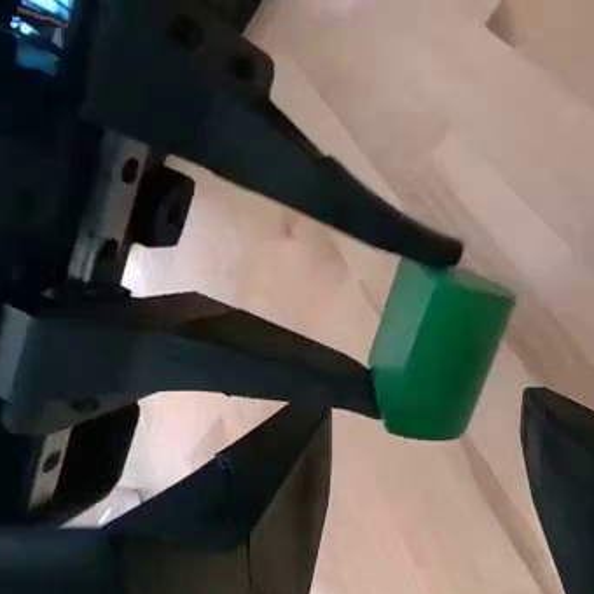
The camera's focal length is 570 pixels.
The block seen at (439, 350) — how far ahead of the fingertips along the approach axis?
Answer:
approximately 0.8 centimeters
